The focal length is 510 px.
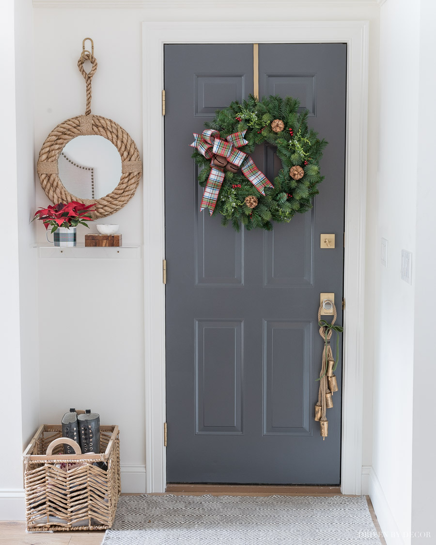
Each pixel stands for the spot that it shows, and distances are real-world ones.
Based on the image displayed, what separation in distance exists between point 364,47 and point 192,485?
2.17 meters

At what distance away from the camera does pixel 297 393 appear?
2443 mm

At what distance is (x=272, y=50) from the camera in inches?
90.4

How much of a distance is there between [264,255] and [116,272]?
70 centimetres

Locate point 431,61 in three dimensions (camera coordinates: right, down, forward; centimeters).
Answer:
(70, -69, 168)

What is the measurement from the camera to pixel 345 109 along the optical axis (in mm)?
2318

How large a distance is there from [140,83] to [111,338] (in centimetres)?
119

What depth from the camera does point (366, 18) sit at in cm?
228

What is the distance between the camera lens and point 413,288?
176 cm

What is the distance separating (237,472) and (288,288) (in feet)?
3.03

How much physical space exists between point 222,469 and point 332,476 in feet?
1.74

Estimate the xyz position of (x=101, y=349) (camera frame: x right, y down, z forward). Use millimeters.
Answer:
(-559, 368, 2459)

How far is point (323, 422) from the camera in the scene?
2.39m

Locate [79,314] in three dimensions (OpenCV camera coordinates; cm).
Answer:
(-66, 20, 245)

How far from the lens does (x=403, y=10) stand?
6.23 feet

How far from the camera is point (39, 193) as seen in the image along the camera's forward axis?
7.86 feet

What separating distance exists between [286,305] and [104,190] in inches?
39.2

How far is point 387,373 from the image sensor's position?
214 centimetres
